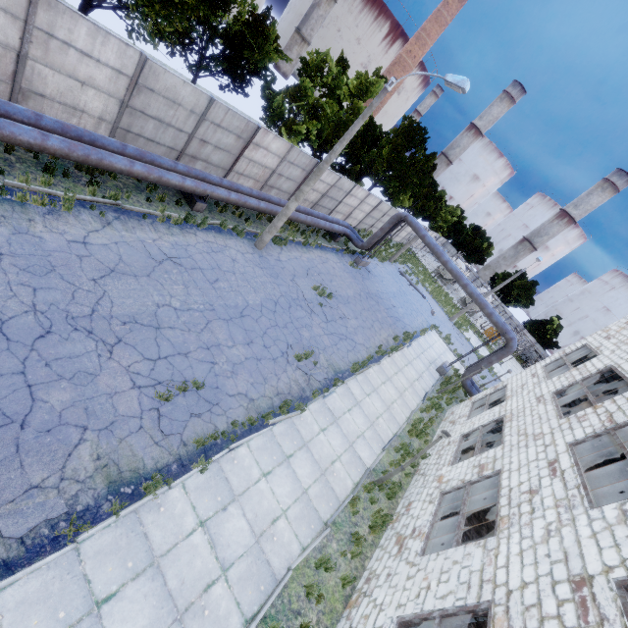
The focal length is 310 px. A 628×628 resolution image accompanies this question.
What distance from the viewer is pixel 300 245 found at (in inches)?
778

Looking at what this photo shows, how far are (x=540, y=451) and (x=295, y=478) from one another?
22.5 ft

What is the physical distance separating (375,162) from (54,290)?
96.3ft

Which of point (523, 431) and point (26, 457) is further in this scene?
point (523, 431)

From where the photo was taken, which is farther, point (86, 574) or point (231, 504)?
point (231, 504)

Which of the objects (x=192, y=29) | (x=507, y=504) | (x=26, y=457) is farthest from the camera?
(x=192, y=29)

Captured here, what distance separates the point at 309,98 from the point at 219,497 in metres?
21.2

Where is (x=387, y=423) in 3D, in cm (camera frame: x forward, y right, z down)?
(1393, 324, 485)

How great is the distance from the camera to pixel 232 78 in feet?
55.6

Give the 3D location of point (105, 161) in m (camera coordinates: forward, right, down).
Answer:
(10.11, -6.71, -4.91)

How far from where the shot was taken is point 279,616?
21.7ft

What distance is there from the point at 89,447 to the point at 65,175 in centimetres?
876

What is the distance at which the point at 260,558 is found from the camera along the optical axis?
7055 mm

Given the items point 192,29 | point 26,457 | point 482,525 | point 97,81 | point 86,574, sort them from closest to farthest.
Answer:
point 86,574 → point 26,457 → point 97,81 → point 192,29 → point 482,525

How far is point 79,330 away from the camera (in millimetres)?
7465

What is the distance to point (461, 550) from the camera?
6.98 meters

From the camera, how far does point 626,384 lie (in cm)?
1482

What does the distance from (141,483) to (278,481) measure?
3487mm

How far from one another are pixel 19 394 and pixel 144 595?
4306 mm

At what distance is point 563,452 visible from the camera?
7980 mm

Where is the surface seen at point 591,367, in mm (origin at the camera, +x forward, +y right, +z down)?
(11844, 10456, 2017)

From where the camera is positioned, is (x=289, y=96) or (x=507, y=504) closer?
(x=507, y=504)

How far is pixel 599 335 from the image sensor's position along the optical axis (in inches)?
580
